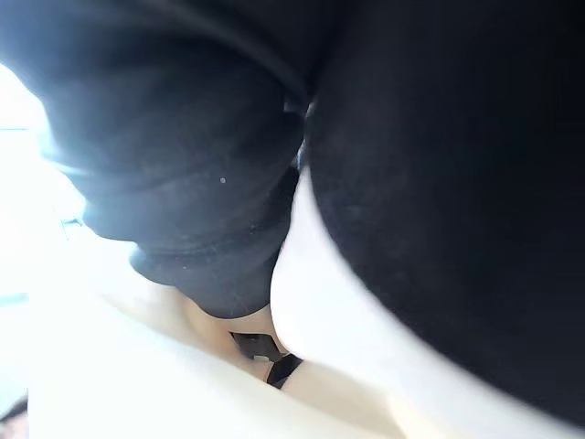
Which has the larger distance to the camera, the cream cloth seen at 138,367 or the spot at pixel 481,51?
The cream cloth seen at 138,367

what depth is the spot at pixel 164,138 at
(in centimeters)
Around 9.3 centimetres

Tell me how far it is between the spot at pixel 481,51 and the cream cloth seen at 138,367. (in centimeters)
Around 16.6 centimetres

Depth reading at the spot at pixel 482,126 (centimeters)?
Around 8.7 centimetres

From this vantage point, how far off is the spot at pixel 579,338 (centimeters)?
Around 8.2 centimetres

Say the depth of the spot at pixel 79,125. (in centimeters)
Around 9.0 centimetres

what is distance of the spot at pixel 255,94 to the camera
(in centimeters)
Around 9.2 centimetres

Tell me the distance from the viewpoint to the spot at pixel 34,89. (in centimeters)
Around 9.2 centimetres

